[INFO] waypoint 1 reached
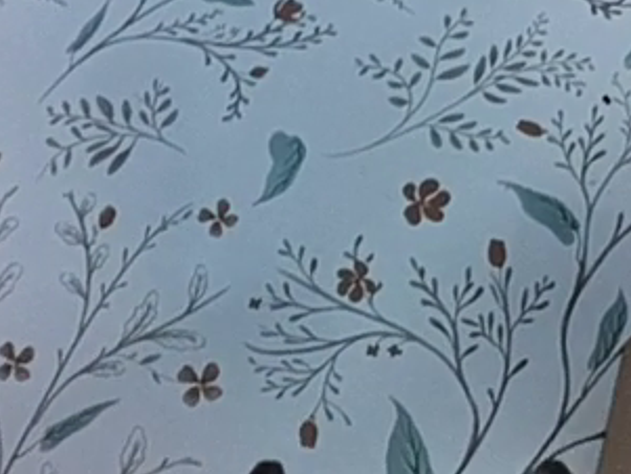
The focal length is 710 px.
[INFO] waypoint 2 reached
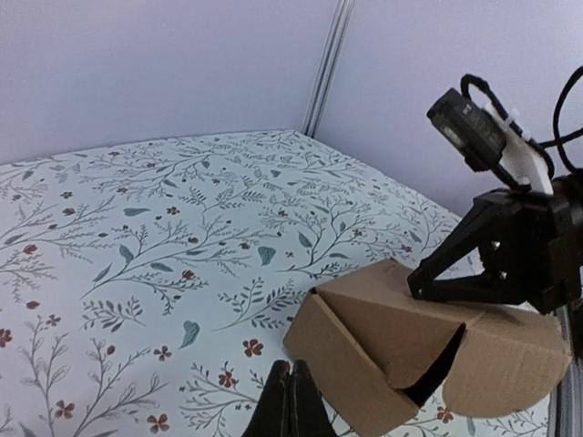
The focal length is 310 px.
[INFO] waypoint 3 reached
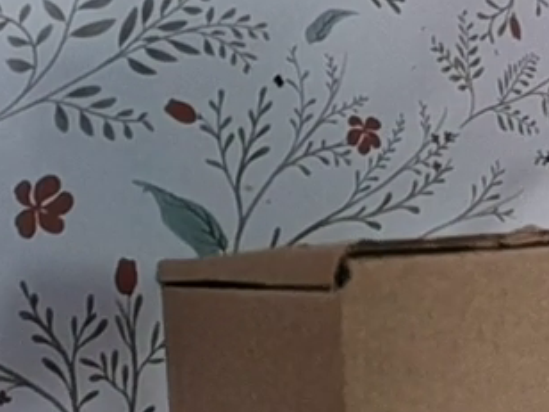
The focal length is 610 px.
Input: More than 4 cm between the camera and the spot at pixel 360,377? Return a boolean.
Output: true
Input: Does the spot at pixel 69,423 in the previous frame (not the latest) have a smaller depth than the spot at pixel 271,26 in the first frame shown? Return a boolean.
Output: true
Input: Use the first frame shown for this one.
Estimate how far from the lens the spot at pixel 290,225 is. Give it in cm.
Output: 23.4 cm
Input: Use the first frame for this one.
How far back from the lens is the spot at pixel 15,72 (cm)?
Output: 26.0 cm
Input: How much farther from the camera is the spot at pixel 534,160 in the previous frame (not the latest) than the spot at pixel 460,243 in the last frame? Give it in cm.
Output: 6.1 cm
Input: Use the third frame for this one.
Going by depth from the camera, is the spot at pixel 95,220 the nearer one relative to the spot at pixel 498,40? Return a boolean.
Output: true
